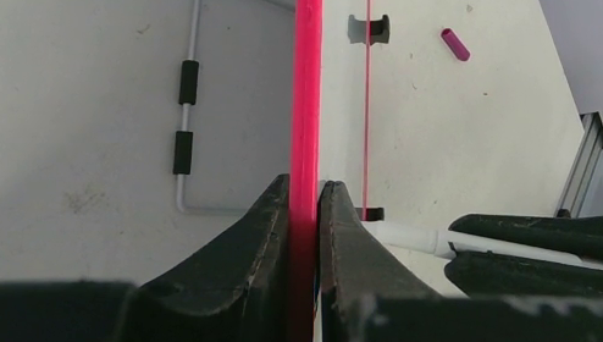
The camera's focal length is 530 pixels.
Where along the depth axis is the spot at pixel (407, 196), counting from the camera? 481 mm.
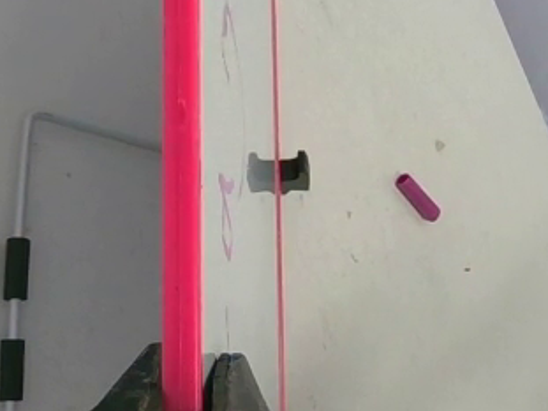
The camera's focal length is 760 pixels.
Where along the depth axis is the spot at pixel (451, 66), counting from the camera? 630 mm.
